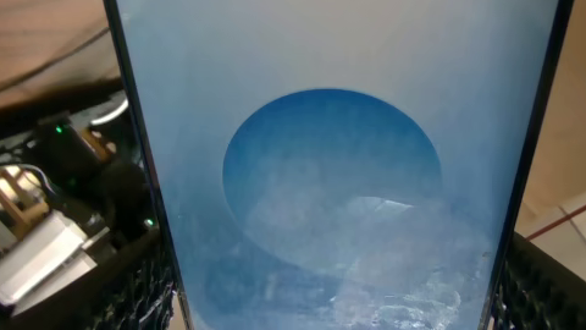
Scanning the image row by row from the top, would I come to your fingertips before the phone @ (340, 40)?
no
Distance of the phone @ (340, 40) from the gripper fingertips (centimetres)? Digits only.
5.3
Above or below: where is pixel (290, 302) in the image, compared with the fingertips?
below
